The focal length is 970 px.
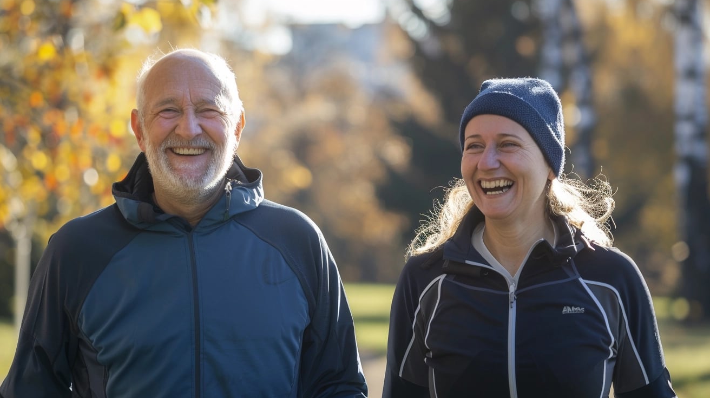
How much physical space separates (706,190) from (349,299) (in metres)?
12.5

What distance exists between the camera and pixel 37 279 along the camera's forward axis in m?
3.62

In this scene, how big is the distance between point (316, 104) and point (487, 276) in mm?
43000

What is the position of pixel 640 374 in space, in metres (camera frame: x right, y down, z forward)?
(1.03, 0.64, 3.50)

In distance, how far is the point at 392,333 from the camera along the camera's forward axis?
3846 millimetres

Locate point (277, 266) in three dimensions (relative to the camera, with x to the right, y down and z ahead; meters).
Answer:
(-0.29, 0.26, 3.69)

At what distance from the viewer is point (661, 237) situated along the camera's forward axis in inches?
1141

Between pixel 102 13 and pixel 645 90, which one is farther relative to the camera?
pixel 645 90

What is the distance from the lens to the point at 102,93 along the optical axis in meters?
8.76

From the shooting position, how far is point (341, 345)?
12.4ft

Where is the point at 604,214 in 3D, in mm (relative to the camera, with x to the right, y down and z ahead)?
(1032, 65, 4023)

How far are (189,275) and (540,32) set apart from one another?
1039 inches

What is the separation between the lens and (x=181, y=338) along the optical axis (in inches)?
137

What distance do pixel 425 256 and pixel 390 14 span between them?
2698cm

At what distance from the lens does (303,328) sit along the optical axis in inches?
145

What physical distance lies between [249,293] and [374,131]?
132 ft

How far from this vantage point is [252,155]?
37182mm

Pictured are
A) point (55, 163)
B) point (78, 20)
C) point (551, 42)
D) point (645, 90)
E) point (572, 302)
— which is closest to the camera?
point (572, 302)

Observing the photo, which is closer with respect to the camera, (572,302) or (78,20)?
(572,302)

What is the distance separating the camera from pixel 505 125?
356 centimetres

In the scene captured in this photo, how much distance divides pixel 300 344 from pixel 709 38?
2385 cm

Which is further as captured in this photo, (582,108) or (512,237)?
(582,108)

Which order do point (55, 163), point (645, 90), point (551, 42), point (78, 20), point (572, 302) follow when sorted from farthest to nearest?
point (645, 90) → point (551, 42) → point (78, 20) → point (55, 163) → point (572, 302)
